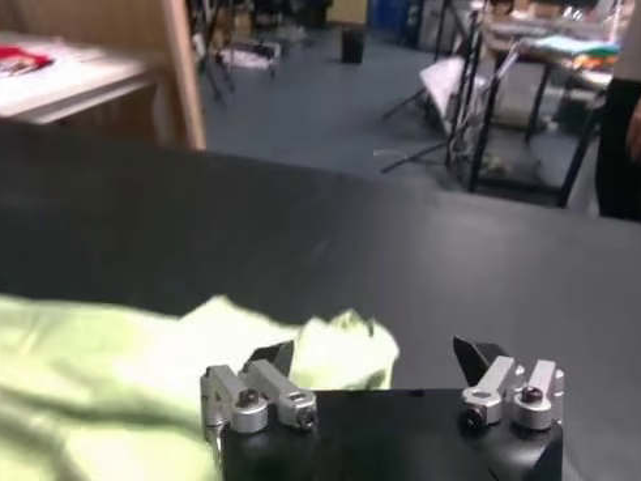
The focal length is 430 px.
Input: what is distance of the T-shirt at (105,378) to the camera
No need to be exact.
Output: 0.3 metres.
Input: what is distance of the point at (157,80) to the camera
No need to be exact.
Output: 1.2 metres.
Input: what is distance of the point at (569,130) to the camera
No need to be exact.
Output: 3.3 metres.
